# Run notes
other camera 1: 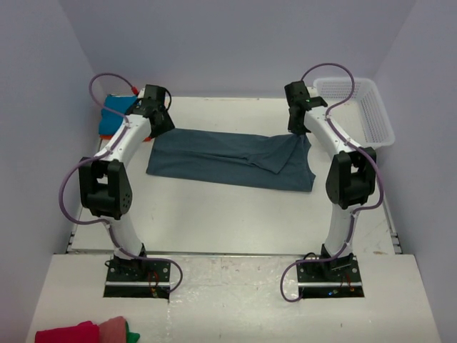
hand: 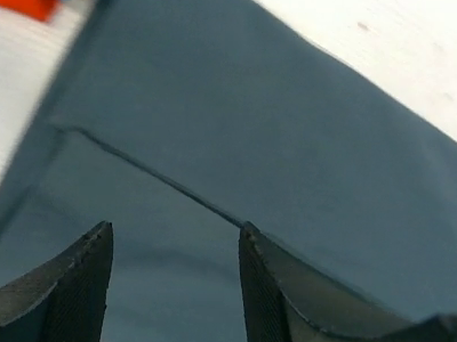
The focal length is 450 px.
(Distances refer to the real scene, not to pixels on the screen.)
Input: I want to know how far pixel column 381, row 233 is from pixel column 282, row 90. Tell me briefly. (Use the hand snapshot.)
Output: Estimated: 11.8 centimetres.
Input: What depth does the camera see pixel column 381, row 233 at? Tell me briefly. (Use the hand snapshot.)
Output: It's 30.2 centimetres away.
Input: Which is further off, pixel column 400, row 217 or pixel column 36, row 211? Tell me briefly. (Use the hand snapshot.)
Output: The farther one is pixel column 400, row 217.
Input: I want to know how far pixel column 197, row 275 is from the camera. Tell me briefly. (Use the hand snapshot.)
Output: Looks like 28.4 centimetres.
